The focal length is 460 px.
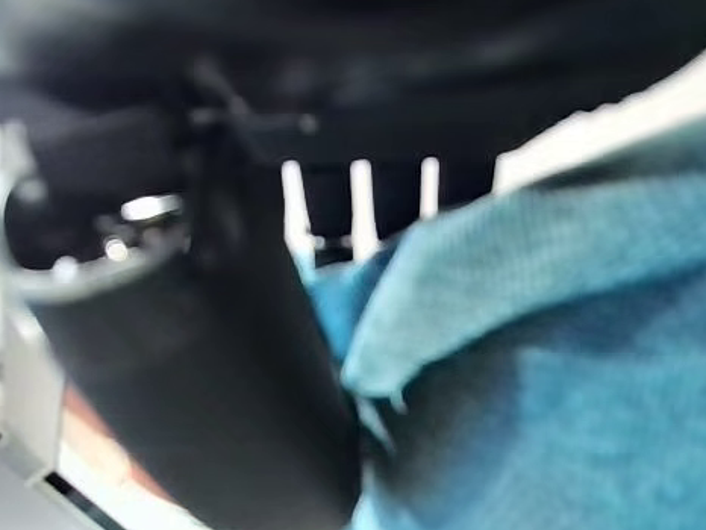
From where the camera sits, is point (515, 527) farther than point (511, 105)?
Yes

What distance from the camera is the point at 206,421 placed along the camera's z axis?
6.6cm

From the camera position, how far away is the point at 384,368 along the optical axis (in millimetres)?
88

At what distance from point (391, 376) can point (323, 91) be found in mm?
55

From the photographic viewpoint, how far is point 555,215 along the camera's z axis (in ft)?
0.25

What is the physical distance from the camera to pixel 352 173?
0.12 meters

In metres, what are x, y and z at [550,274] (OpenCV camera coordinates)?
(0.035, 0.002, 0.078)

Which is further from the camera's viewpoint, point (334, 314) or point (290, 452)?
point (334, 314)

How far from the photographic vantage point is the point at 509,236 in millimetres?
79

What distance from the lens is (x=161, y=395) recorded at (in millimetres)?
63

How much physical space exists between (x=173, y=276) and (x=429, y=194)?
8.1 cm

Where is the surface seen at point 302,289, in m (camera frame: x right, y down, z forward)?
(-0.008, 0.004, 0.071)

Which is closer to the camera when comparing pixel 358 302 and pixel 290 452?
pixel 290 452

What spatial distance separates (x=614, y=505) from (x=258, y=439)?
0.06 meters

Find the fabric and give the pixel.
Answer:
[629, 370]

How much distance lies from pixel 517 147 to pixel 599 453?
52mm

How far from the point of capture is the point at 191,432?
6.7 centimetres

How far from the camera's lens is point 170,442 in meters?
0.07
